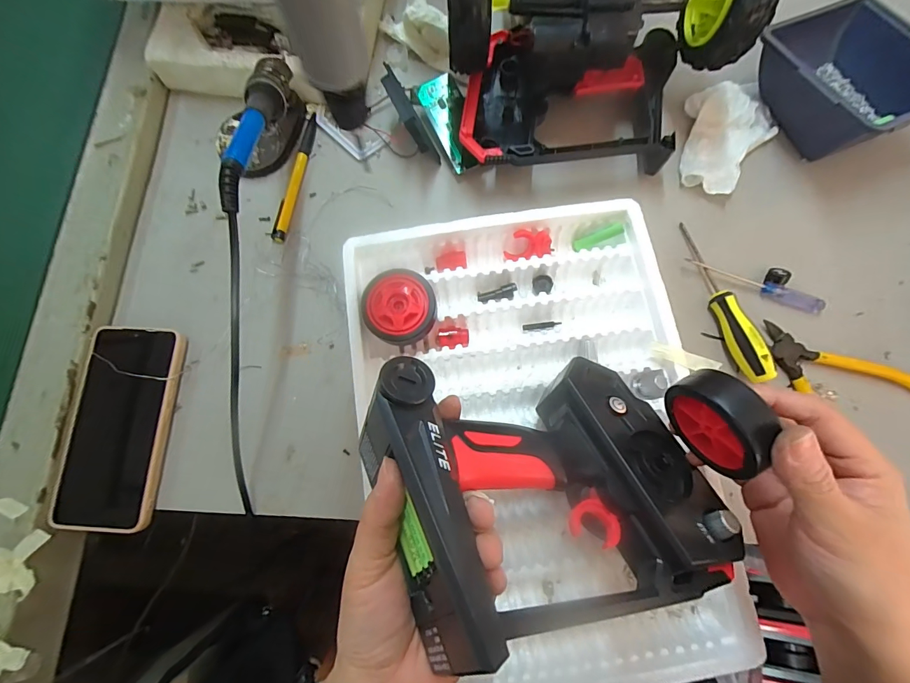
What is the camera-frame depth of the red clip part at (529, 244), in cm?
34.7
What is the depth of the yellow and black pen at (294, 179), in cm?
38.2
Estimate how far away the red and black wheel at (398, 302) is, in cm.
31.3
